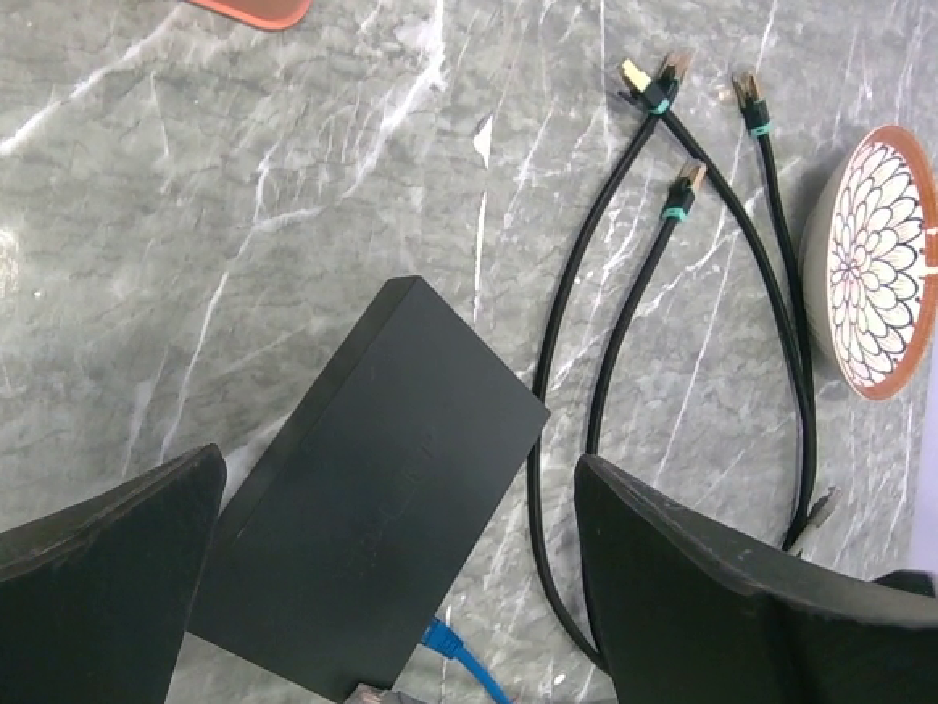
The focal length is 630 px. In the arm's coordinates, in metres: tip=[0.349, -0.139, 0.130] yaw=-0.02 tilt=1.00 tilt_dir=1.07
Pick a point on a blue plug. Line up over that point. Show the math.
Blue plug: pixel (447, 640)
Spot straight below the gripper: (233, 425)
Error right in the image: about 0.096 m
Error up in the image: about -0.104 m
Image right, in the arm's axes = (cos(yaw), sin(yaw)) = (cos(-0.02), sin(-0.02)) = (1.000, -0.020)
Image up, in the arm's axes = (-sin(yaw), cos(yaw)) = (0.020, 1.000)
Move = error right * image right + error up * image up = 0.096 * (1.000, -0.020) + (-0.104) * (0.020, 1.000) = (0.094, -0.106) m
New position = tip + move = (0.349, -0.139) + (0.094, -0.106) = (0.443, -0.245) m
Length of the move = sqrt(0.094^2 + (-0.106)^2) = 0.142 m
Already lined up (within 0.02 m)? 0.142 >= 0.02, so no
